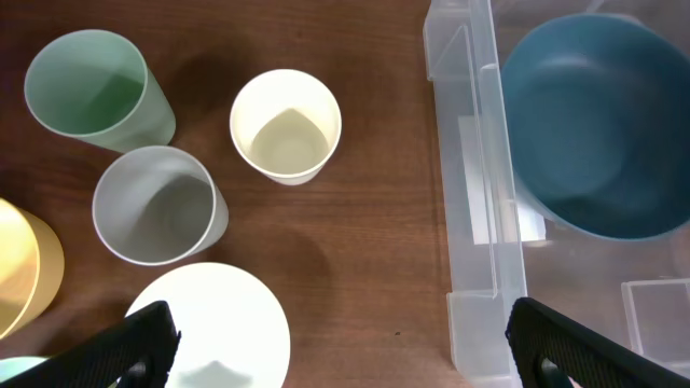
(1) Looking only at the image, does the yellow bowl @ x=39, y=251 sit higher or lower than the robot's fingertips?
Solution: higher
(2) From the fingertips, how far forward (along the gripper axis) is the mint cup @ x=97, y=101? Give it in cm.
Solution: 21.9 centimetres
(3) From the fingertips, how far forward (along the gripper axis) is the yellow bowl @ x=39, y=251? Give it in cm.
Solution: 13.0 centimetres
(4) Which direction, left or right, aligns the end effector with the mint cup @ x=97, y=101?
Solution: left
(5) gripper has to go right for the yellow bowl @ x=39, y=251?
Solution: no
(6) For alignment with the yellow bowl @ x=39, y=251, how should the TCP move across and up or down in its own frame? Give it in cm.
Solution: 21.6 centimetres to the left; 7.1 centimetres down
